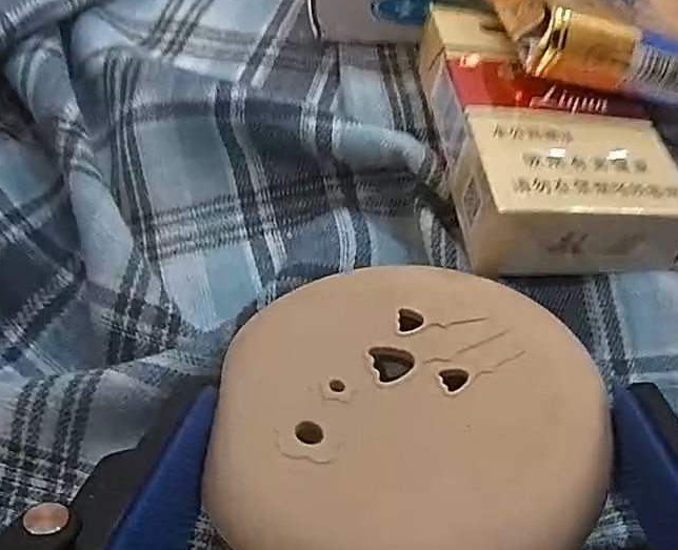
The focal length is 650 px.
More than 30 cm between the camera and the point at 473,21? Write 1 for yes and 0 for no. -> 0
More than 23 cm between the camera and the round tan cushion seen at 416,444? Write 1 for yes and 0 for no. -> 0
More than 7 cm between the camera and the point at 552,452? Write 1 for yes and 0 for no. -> 1
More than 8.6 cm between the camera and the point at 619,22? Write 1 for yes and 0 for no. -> 1
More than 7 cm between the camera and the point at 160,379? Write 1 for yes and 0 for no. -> 1
